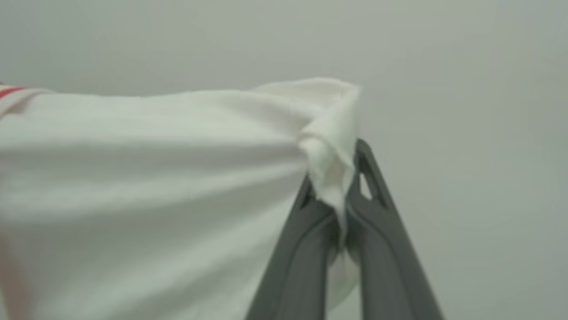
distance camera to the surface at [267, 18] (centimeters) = 48.7
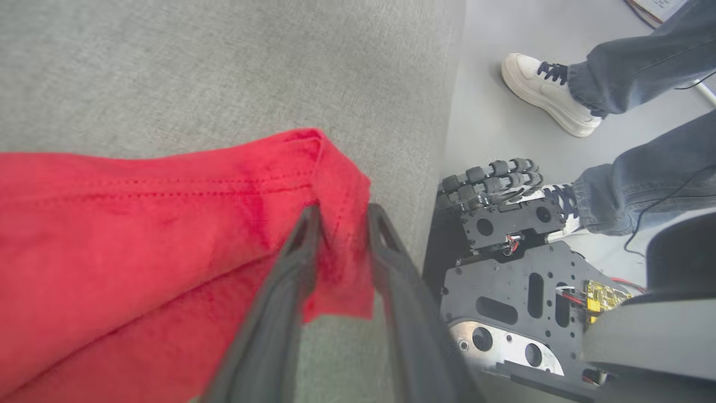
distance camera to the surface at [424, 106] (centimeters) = 18.6
